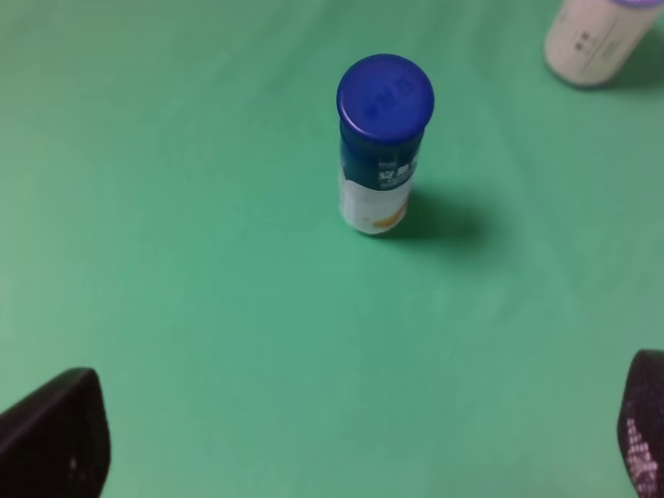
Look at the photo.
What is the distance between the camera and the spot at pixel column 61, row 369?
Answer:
approximately 0.459 m
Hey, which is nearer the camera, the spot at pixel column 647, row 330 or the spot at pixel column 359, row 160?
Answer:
the spot at pixel column 359, row 160
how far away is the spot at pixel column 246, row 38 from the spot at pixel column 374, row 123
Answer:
approximately 0.254 m
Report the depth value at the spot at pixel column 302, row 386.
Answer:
approximately 0.452 m
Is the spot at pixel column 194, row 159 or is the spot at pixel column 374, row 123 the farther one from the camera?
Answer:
the spot at pixel column 194, row 159
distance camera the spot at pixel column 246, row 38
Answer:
approximately 0.527 m
